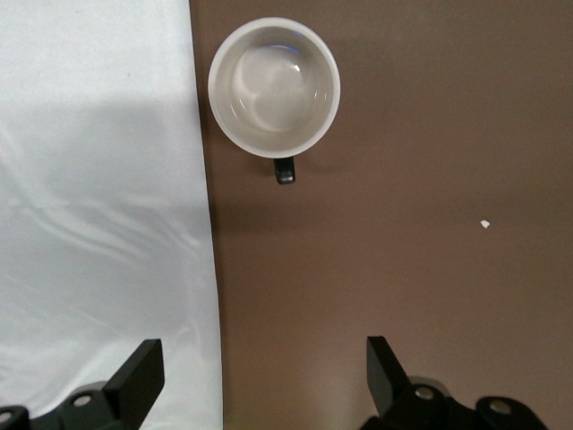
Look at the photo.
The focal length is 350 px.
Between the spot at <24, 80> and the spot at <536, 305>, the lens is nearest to the spot at <24, 80>.
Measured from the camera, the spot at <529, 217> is 0.378 m away.
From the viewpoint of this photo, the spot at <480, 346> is 0.448 m away.
